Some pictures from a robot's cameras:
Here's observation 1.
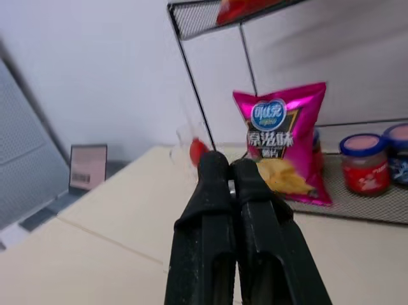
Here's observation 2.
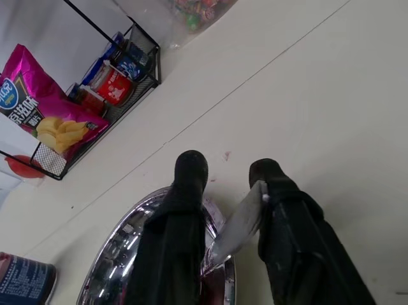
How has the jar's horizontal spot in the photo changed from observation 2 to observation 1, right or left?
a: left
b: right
b: right
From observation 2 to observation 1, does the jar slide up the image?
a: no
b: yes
a: no
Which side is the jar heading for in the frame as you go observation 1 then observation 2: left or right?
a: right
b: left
b: left
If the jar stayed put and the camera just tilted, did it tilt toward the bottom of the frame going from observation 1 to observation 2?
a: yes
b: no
a: yes
